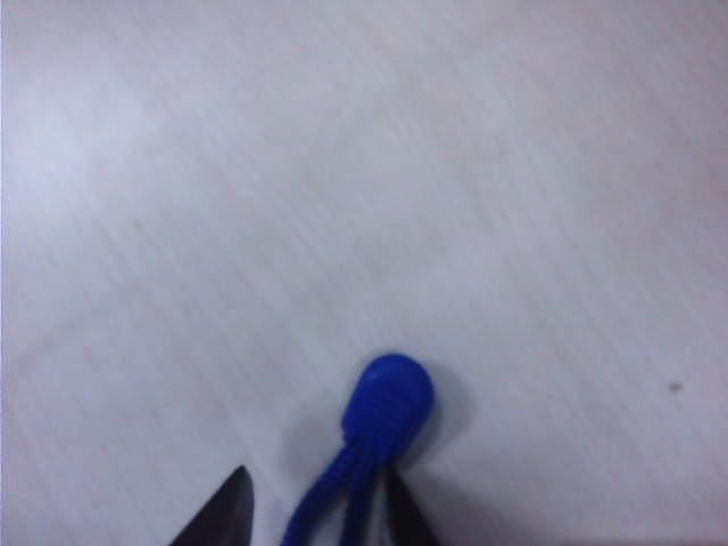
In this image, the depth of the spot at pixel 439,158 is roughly 0.098 m.
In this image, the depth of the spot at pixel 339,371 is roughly 0.102 m.
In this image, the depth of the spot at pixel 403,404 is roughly 0.095 m.
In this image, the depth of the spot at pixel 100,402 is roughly 0.118 m.
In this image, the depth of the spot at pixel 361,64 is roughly 0.102 m.
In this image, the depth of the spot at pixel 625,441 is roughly 0.088 m.
